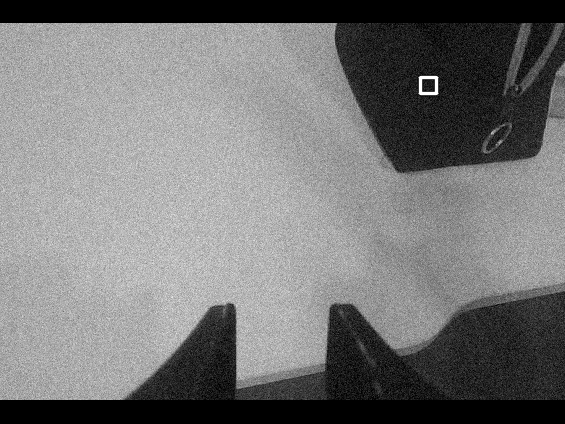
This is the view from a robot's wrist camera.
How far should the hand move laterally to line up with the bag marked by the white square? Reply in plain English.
It comes to 122 millimetres to the right.
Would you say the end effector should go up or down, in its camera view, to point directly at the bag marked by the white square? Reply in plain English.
That's a move up.
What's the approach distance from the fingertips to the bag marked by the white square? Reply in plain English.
About 300 millimetres along the axis.
